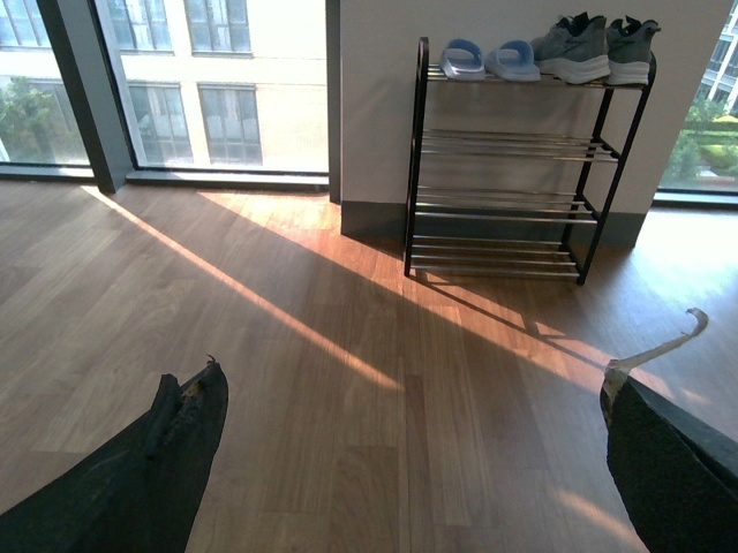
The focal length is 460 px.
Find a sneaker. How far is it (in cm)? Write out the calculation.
Pixel: (572, 52)
Edge pixels: (534, 52), (606, 46)
Size in pixels = √((606 − 534)² + (52 − 46)²) = 72 px
True size ≈ 14.4 cm
Distance from the camera = focal length × true size / size in pixels = 460 × 14.4 / 72 = 92.0 cm
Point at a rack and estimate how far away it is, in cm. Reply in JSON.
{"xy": [534, 250], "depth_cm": 132.7}
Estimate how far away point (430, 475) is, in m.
0.728
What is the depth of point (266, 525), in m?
0.656
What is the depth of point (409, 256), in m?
1.216
